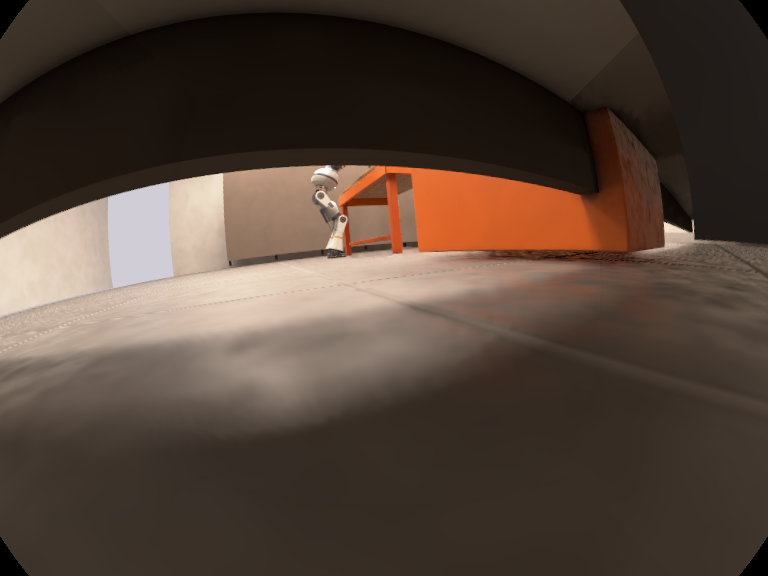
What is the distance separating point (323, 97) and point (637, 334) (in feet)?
1.004

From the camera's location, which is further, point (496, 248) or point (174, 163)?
point (496, 248)

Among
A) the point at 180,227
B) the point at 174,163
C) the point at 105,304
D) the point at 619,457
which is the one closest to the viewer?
the point at 619,457

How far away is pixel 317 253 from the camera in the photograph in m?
6.941

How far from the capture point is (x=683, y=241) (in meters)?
2.569

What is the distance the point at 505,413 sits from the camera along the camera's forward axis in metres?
0.078

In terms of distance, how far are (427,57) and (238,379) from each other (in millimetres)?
369

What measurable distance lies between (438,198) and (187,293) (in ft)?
2.886

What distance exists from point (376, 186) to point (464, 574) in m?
3.280

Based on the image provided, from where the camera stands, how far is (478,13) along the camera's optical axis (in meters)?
0.192

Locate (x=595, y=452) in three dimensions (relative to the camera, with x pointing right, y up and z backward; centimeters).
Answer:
(5.6, -4.4, -4.9)

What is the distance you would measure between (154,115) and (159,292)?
0.882 meters

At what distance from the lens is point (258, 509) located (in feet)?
0.148

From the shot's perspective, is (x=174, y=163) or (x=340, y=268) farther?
(x=340, y=268)

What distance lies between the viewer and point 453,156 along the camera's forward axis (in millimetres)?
272

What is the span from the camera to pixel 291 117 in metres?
0.203

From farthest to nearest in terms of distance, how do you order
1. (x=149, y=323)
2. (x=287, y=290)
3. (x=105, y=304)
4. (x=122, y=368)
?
(x=105, y=304)
(x=287, y=290)
(x=149, y=323)
(x=122, y=368)

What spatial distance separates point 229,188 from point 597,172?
5522mm

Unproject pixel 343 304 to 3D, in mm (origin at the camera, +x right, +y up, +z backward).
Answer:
(-43, -18, -290)

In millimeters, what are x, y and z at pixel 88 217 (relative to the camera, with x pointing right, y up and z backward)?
(-6986, 1667, -3638)

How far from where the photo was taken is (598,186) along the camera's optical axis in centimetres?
42.3

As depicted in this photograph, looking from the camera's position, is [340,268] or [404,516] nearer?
[404,516]

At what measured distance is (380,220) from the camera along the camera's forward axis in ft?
18.816
